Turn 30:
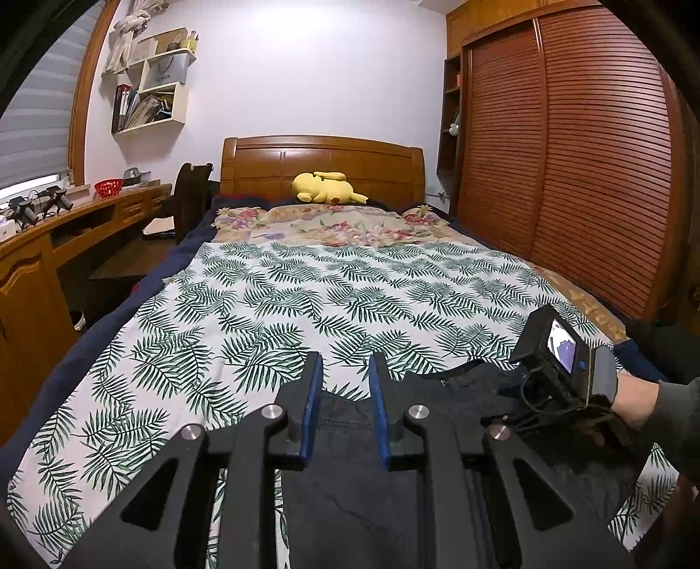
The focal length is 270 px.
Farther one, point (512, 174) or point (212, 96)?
Point (212, 96)
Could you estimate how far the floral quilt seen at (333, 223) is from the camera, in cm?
137 cm
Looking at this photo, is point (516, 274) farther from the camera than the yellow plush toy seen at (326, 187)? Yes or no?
No
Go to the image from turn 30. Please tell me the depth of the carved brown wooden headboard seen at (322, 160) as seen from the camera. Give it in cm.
165 cm
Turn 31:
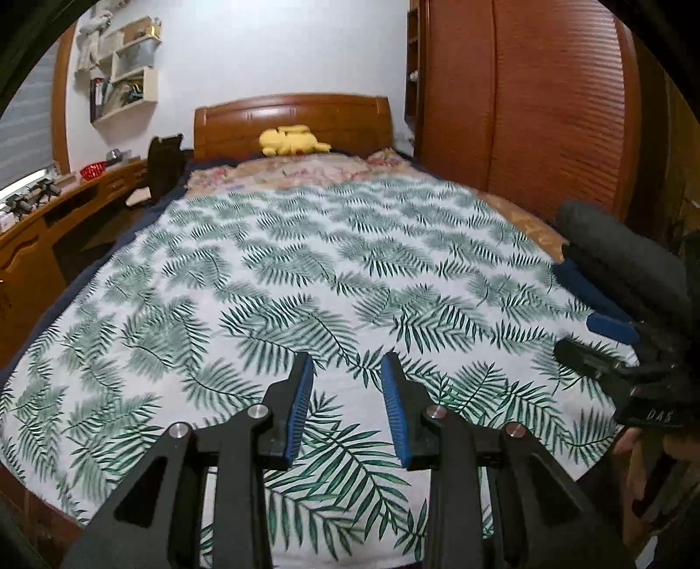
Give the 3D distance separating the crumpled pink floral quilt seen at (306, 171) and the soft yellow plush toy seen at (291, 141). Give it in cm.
35 cm
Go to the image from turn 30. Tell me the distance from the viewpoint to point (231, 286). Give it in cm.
63 cm
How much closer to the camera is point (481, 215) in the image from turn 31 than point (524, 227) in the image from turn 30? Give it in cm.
36 cm
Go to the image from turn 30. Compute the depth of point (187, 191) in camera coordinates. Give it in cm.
99 cm
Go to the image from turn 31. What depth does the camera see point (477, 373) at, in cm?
30 cm
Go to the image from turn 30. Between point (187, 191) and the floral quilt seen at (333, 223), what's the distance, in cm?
75 cm
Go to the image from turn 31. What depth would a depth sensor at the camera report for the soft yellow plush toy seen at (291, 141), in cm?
149 cm
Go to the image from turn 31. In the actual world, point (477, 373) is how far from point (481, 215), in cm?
58 cm
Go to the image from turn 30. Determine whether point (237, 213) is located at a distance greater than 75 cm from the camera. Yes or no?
Yes
